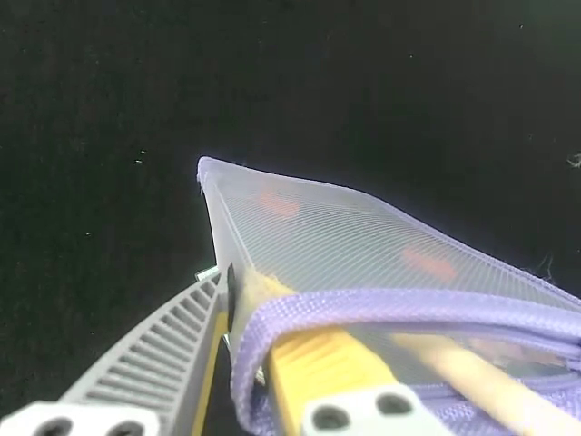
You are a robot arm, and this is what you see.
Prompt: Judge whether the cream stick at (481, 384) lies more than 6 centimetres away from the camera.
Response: Yes.

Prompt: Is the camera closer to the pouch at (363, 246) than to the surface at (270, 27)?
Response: Yes.

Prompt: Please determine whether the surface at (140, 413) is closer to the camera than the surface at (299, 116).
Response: Yes.

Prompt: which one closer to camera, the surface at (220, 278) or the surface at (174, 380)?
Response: From the camera's viewpoint, the closer of the surface at (220, 278) and the surface at (174, 380) is the surface at (174, 380).

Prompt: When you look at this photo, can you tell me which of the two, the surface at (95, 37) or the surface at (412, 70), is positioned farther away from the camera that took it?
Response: Between the surface at (95, 37) and the surface at (412, 70), the one lying at greater depth is the surface at (412, 70).

